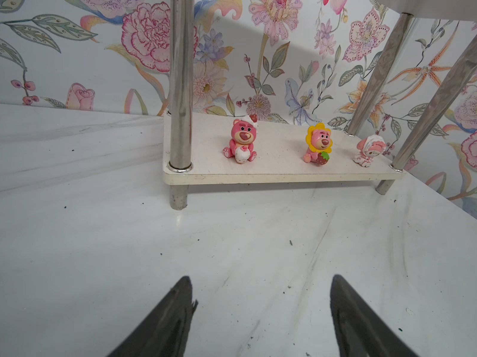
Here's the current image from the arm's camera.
If the pink pig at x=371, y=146 gets towed away from the middle of the image, which side goes last, right or left? Answer: left
Which way should the wrist shift in the image, left or right, to go from hovering above the red-pink bear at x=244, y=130 to hovering above the pink pig? Answer: right
